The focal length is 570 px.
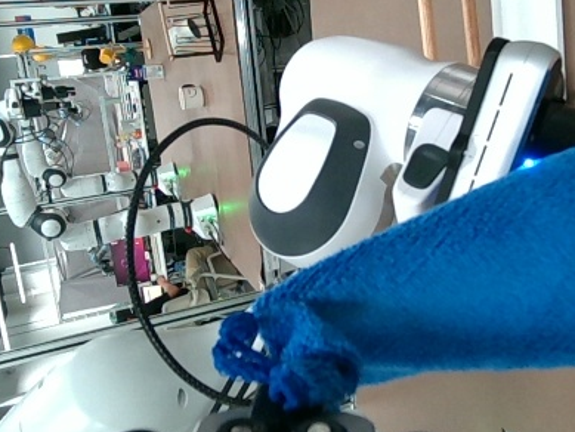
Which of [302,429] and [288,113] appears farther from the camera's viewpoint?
[288,113]

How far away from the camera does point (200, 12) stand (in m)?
2.186

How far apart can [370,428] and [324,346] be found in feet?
0.075

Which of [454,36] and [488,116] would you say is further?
[454,36]

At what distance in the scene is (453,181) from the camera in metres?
0.334

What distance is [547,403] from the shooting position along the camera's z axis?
752mm

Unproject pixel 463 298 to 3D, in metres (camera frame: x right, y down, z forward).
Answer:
(0.051, 0.024, 0.162)

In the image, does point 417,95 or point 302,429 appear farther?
point 417,95

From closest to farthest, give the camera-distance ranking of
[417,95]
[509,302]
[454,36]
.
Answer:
[509,302] < [417,95] < [454,36]

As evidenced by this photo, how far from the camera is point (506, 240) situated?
16.3 centimetres

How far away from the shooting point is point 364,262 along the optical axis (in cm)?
16.7

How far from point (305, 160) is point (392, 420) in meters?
1.002

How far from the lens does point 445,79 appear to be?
1.176 ft

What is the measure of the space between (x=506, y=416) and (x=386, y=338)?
792mm

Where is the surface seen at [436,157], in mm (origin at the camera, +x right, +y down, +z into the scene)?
(90, -35, 337)

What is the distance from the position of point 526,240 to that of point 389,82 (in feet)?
0.784

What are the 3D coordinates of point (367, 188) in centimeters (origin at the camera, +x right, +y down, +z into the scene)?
(5.4, -1.8, 38.0)

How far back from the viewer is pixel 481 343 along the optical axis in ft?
0.526

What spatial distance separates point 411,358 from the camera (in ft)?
0.530

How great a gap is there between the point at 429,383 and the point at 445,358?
0.953 metres

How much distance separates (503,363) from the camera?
0.163 meters

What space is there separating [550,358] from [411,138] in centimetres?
21.9

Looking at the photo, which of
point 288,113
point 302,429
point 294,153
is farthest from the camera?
point 288,113
